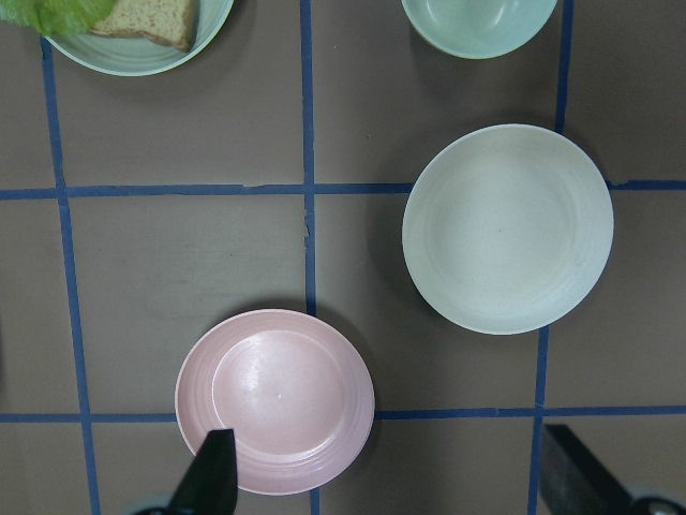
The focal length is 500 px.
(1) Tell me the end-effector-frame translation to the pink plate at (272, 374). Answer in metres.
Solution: Left: 0.091 meters, then down: 0.105 meters, then forward: 0.362 meters.
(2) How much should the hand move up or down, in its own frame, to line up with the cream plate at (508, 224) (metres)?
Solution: Up: 0.056 meters.
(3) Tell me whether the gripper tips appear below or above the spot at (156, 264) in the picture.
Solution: Below.
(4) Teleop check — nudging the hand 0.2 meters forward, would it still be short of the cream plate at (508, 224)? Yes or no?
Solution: Yes.
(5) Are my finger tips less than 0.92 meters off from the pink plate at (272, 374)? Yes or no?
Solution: Yes.
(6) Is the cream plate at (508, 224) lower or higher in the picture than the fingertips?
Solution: Higher.
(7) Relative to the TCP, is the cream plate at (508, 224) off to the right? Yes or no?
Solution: Yes.
